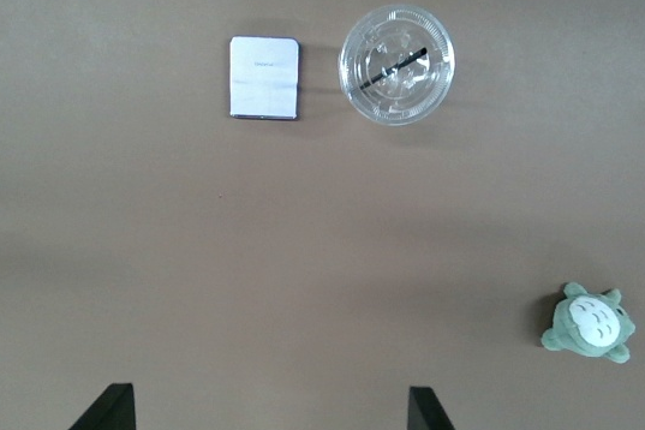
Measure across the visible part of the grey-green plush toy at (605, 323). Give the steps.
Physical size ~ 10.6 cm
Endpoints: (553, 314), (635, 329)
Apparent size = sqrt((635 - 553)**2 + (329 - 314)**2) = 83 px
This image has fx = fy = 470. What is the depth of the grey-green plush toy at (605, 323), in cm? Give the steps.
Distance = focal length * physical size / apparent size = 470 * 10.6 / 83 = 60.0 cm
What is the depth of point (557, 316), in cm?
58.7
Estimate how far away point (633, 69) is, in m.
0.539
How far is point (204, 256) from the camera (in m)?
0.578
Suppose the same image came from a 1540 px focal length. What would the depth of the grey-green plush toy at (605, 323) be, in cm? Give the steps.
Distance = focal length * physical size / apparent size = 1540 * 10.6 / 83 = 196.7 cm
